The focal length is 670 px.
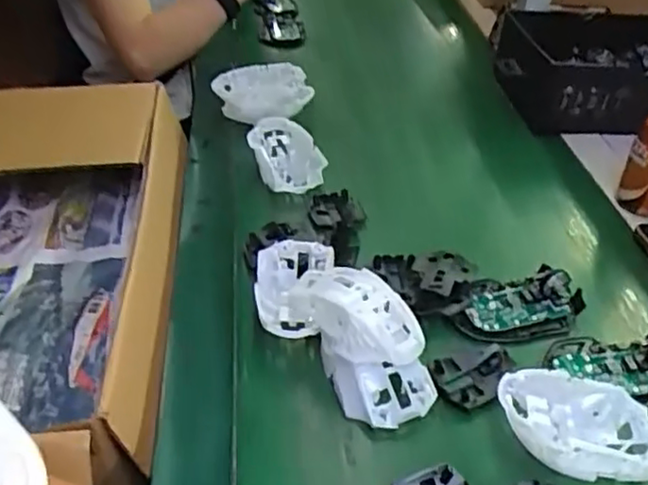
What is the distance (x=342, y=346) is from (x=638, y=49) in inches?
26.20

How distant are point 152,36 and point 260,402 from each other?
701 millimetres

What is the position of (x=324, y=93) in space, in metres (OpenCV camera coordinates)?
(0.001, -0.240, 1.075)

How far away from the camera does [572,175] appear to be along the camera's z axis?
2.807 feet

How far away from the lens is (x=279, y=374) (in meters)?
0.547

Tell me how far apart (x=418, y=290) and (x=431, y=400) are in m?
0.125

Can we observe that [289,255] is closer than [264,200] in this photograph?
Yes

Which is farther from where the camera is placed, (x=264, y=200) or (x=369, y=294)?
(x=264, y=200)

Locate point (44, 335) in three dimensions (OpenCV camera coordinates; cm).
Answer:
(-24.2, 8.1, 57.8)

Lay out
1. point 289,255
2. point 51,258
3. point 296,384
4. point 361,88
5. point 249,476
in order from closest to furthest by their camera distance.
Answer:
point 249,476, point 296,384, point 289,255, point 51,258, point 361,88

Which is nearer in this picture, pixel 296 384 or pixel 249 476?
pixel 249 476

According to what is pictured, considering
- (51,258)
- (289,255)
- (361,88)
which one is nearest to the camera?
(289,255)

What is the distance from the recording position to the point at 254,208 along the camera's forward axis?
701 mm

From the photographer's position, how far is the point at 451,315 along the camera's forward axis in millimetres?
566

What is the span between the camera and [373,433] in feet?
1.574

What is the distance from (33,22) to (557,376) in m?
1.150

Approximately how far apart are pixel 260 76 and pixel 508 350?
530mm

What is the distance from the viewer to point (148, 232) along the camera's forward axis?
0.702 m

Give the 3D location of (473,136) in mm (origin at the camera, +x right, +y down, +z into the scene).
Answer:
(249, -177, 1110)

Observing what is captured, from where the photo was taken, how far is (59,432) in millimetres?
434

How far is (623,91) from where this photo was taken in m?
0.776

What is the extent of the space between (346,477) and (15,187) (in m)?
0.540

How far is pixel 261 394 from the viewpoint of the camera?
52.7 centimetres
